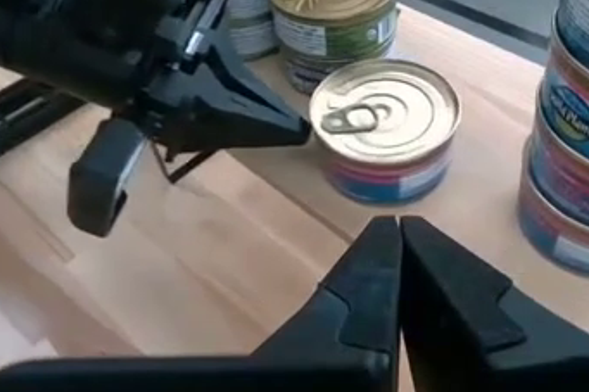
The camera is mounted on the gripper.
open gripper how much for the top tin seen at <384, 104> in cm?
about 8.7 cm
